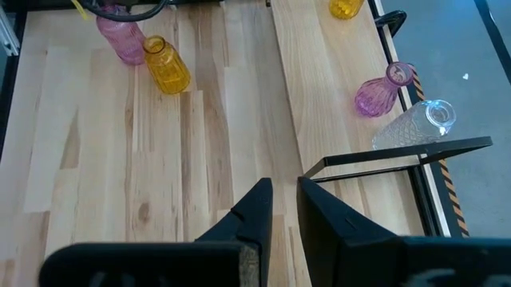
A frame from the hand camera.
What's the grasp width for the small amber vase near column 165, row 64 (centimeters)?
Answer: 6 centimeters
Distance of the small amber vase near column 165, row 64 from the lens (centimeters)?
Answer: 43 centimeters
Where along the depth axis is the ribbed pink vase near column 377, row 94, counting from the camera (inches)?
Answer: 15 inches
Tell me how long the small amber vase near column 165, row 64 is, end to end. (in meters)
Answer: 0.11 meters
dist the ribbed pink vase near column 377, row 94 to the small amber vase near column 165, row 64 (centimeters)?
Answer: 34 centimeters
